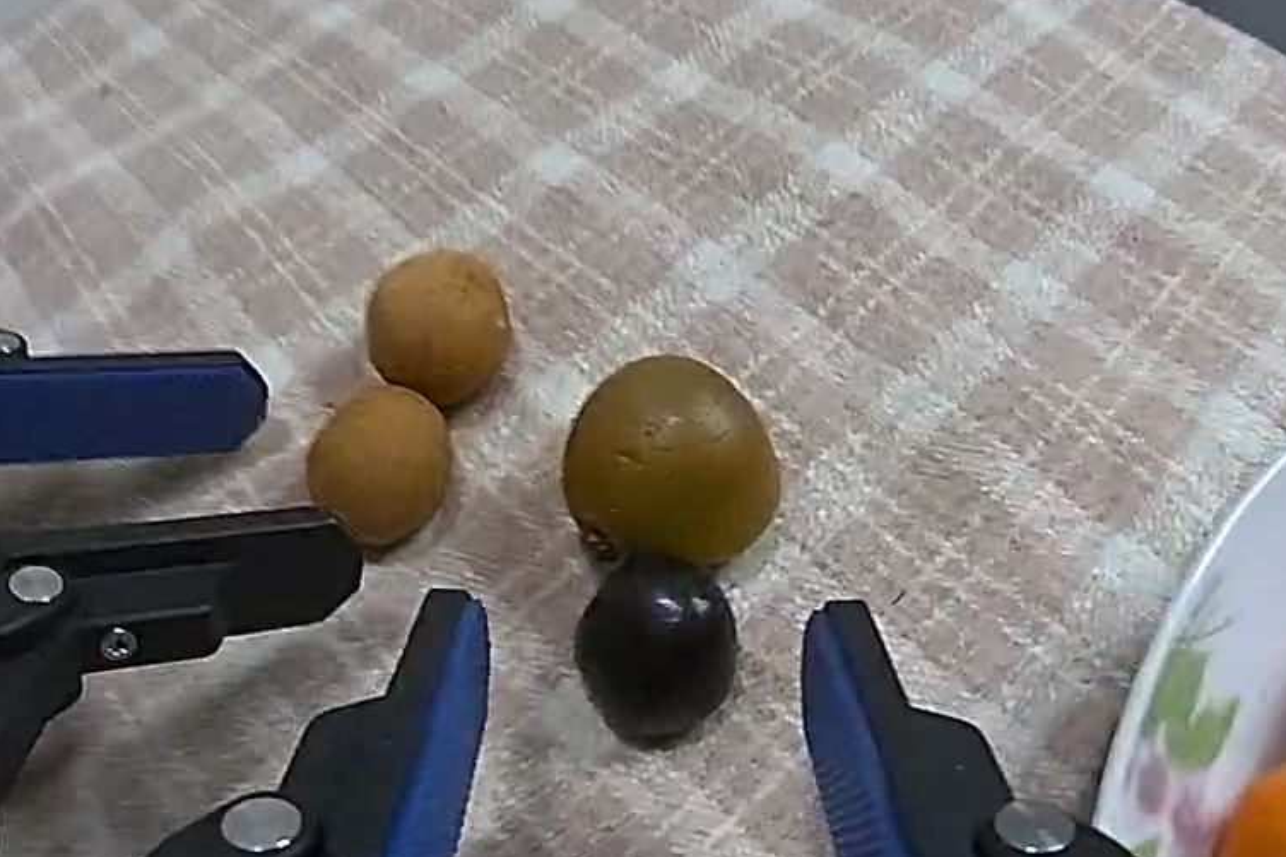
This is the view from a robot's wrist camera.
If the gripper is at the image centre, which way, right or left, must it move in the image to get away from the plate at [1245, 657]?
left
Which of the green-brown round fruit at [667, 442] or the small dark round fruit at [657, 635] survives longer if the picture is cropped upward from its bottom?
the green-brown round fruit
